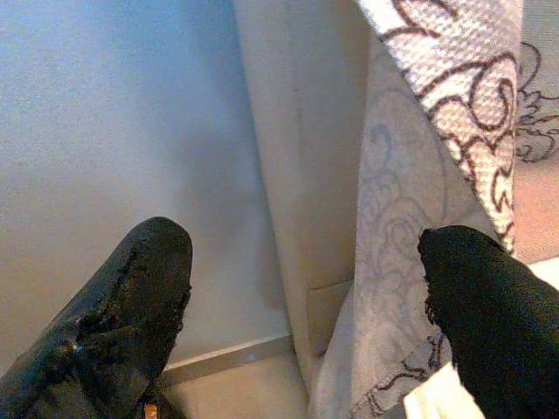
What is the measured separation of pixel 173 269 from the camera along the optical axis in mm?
86

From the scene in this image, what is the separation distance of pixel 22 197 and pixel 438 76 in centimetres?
43.9

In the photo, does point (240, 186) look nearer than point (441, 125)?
No

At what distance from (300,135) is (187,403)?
2.589 feet

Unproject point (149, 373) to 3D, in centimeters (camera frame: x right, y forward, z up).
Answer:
(-2.6, 7.2, -3.4)

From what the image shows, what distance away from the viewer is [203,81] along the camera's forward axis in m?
0.34

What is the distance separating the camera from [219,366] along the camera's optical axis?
2.693 ft

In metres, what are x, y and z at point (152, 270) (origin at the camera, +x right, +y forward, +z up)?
(-0.027, 0.077, -0.014)

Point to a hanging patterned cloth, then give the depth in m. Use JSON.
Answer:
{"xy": [453, 78], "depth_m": 0.085}

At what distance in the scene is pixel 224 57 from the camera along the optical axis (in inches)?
12.79

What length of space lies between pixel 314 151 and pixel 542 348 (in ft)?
0.63

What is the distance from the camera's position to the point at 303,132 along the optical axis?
0.758 feet

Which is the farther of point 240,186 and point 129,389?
point 240,186

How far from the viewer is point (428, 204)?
0.12m

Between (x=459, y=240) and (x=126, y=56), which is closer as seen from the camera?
(x=459, y=240)

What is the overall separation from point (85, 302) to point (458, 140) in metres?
0.09

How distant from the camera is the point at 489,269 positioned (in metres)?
0.08

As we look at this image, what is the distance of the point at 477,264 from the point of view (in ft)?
0.26
